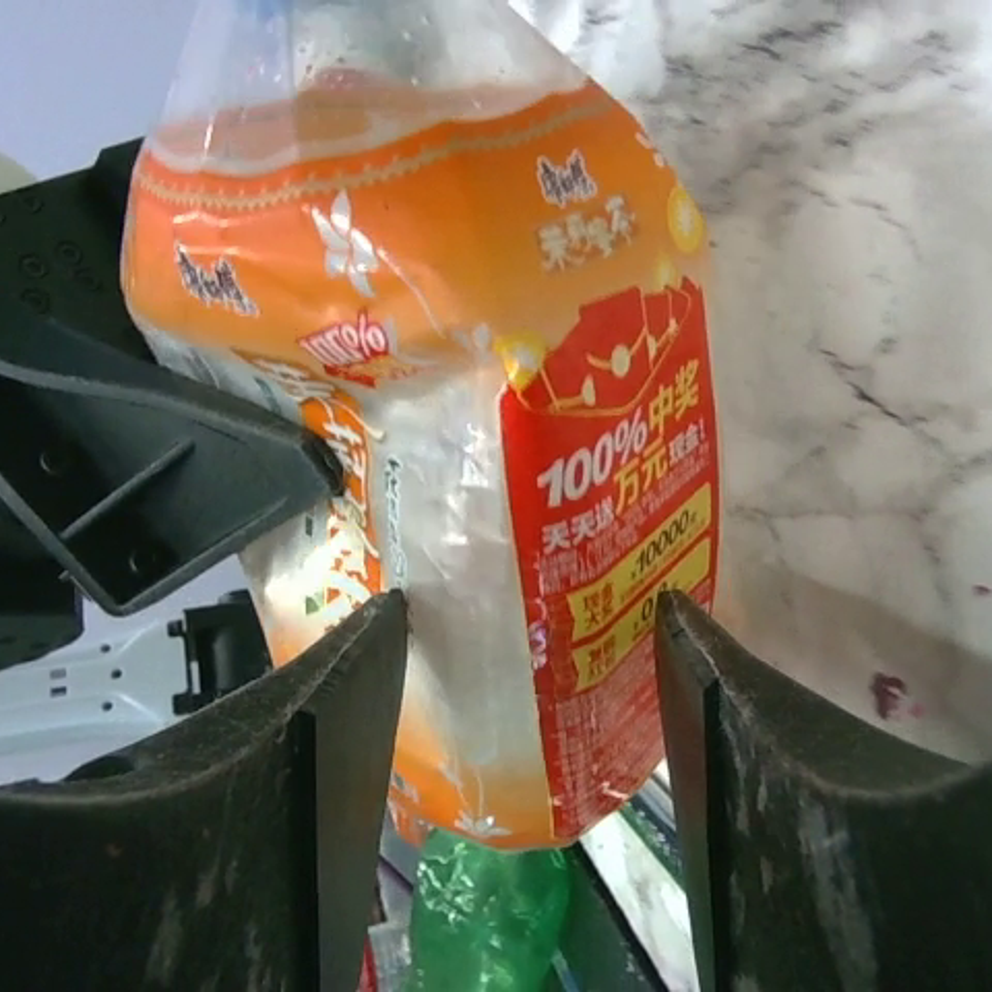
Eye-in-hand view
Figure out whether the green bottle lies left or right of the hand.
left
